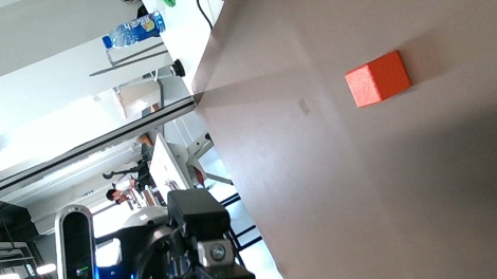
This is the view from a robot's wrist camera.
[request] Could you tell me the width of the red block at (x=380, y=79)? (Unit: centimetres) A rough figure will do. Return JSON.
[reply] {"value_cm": 5}
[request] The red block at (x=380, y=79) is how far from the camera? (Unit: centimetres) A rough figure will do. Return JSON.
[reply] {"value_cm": 49}
